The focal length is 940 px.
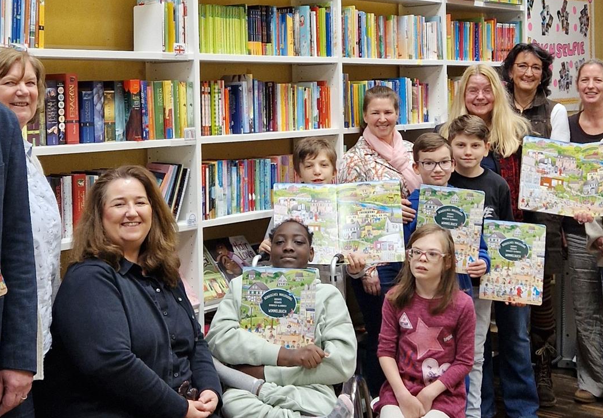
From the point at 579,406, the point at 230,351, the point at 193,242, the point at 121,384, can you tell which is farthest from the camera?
the point at 579,406

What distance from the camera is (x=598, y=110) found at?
15.0 feet

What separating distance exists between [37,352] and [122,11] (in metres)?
1.99

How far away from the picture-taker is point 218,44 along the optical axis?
4198 mm

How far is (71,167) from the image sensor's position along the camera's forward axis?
387 cm

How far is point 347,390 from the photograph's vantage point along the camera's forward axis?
10.8 feet

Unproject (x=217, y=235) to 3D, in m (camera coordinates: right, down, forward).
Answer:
(-0.40, 0.13, 4.49)

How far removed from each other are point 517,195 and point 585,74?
0.66 m

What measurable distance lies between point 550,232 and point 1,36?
2937mm

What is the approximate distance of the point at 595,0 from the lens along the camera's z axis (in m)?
7.52

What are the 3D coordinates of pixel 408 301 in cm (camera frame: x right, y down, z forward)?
(41, 35, 358)

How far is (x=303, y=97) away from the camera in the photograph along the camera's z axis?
4657 mm

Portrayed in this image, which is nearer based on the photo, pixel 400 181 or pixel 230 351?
pixel 230 351

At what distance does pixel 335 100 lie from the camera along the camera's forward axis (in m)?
4.79

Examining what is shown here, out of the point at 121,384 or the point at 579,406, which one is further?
the point at 579,406

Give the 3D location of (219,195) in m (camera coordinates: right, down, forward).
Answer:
(-0.36, -0.06, 4.18)

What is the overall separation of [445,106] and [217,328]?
271 centimetres

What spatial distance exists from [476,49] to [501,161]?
58.9 inches

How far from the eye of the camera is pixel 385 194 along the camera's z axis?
12.6ft

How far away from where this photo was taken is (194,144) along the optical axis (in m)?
3.95

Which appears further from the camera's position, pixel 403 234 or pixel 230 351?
pixel 403 234

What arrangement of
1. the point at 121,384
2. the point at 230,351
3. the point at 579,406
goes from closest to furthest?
the point at 121,384 < the point at 230,351 < the point at 579,406

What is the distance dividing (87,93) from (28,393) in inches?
58.4
